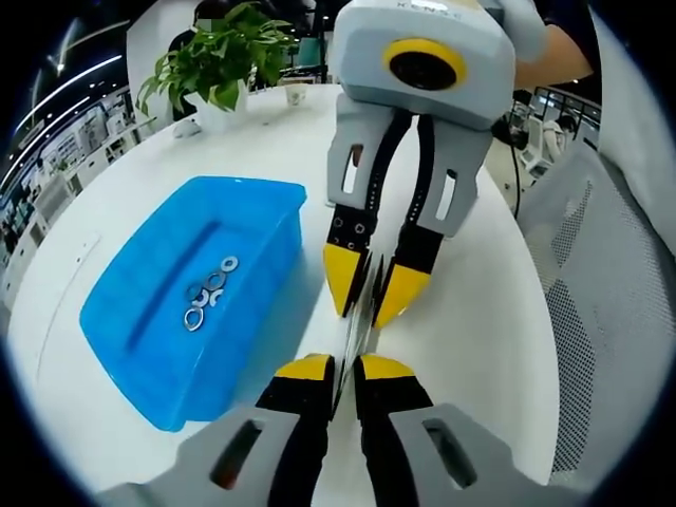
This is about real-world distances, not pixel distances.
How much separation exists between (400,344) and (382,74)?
0.145 metres

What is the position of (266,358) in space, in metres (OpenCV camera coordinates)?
(-0.046, 0.064, 0.121)

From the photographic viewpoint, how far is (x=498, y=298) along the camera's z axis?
0.152 meters

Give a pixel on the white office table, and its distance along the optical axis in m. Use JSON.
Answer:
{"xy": [496, 265], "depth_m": 0.176}

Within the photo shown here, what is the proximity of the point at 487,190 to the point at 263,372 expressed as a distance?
35.4 cm

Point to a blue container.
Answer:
(132, 318)

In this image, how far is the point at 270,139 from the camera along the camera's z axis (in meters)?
0.369

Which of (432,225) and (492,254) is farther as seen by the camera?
(492,254)

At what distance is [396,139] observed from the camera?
4.35 inches

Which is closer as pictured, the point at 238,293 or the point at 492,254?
the point at 238,293

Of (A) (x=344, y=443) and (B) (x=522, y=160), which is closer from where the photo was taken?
(A) (x=344, y=443)

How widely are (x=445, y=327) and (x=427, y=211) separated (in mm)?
85

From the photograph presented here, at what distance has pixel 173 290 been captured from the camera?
0.144 metres

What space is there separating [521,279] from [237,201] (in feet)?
0.901

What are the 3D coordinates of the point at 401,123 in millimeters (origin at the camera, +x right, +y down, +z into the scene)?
(33, -72, 104)

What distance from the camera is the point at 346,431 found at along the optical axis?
94 mm

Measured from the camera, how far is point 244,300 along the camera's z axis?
109 mm

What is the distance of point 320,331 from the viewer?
13.6 cm

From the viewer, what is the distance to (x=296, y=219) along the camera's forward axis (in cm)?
15.2
